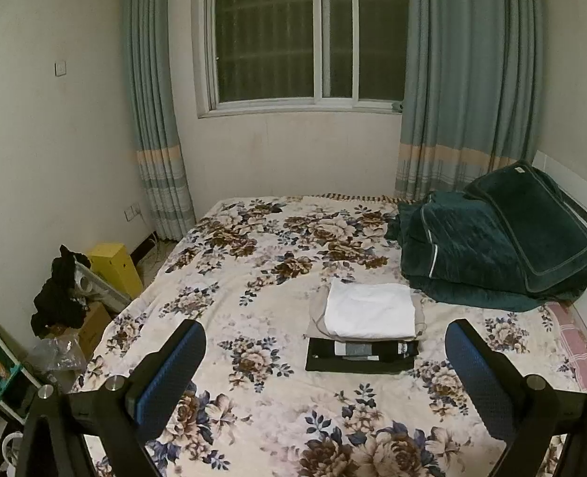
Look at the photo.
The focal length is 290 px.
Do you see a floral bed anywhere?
yep

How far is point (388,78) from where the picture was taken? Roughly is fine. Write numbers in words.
one hundred sixteen centimetres

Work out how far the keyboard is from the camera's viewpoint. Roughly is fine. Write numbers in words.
not in the image

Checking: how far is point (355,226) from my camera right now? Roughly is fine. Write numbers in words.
one hundred three centimetres

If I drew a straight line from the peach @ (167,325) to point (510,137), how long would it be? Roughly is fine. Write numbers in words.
peach not visible

